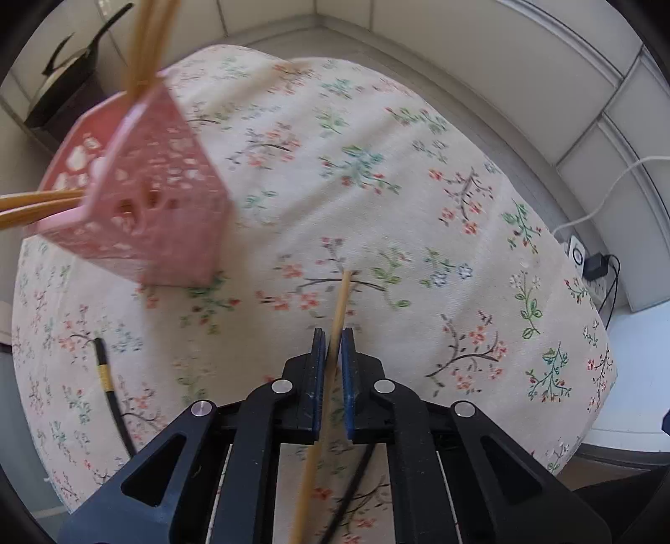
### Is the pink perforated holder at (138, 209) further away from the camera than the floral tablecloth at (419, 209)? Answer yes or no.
no

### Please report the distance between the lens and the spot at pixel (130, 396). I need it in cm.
11.7 cm, roughly.

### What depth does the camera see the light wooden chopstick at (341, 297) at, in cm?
13.7 cm, roughly.

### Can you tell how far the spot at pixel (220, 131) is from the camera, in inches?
About 7.0 in.

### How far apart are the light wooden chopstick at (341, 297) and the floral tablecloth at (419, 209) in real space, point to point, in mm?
Close to 75 mm.

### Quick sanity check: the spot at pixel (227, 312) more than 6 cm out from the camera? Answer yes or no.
yes

